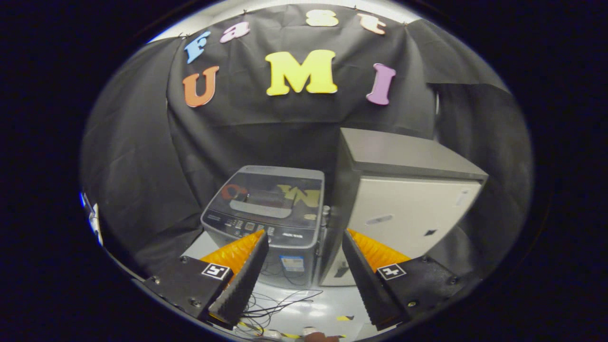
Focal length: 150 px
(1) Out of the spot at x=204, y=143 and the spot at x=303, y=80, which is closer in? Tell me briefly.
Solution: The spot at x=303, y=80 is the nearer one.
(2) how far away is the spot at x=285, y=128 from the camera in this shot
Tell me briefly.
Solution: Estimated at 59.1 centimeters.
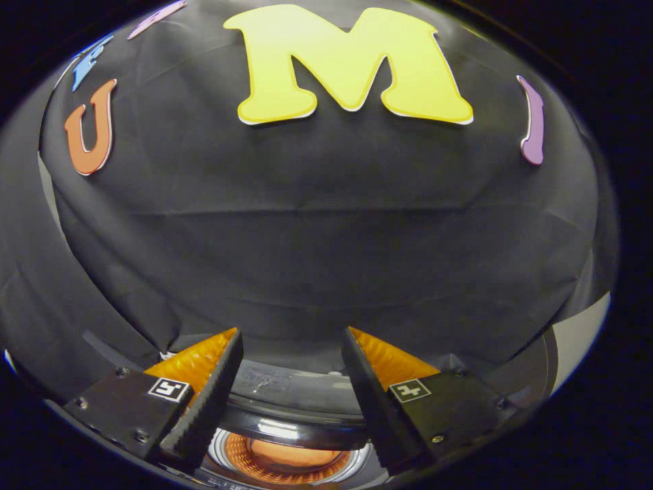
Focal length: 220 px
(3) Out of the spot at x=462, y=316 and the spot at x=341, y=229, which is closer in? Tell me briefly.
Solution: The spot at x=341, y=229 is the nearer one.
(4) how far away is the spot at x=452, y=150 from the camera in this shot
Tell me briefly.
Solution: Estimated at 29.4 centimeters.
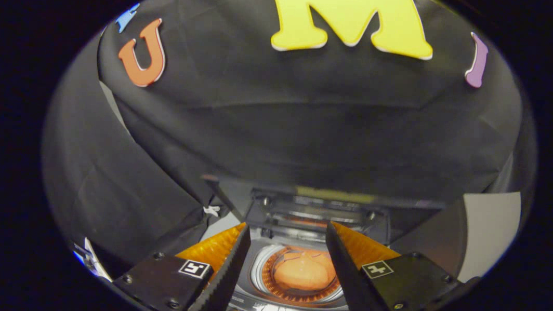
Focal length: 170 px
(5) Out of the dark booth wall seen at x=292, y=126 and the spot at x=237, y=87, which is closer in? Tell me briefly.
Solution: The spot at x=237, y=87 is the nearer one.
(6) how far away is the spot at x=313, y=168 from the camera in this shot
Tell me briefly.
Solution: Estimated at 65.4 centimeters.
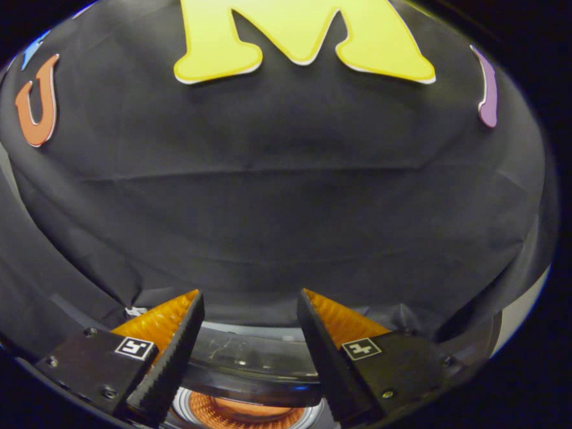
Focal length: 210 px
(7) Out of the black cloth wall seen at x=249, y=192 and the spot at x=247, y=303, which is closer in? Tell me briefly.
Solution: The black cloth wall seen at x=249, y=192 is the nearer one.
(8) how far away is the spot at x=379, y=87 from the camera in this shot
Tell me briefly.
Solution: Estimated at 21.9 centimeters.
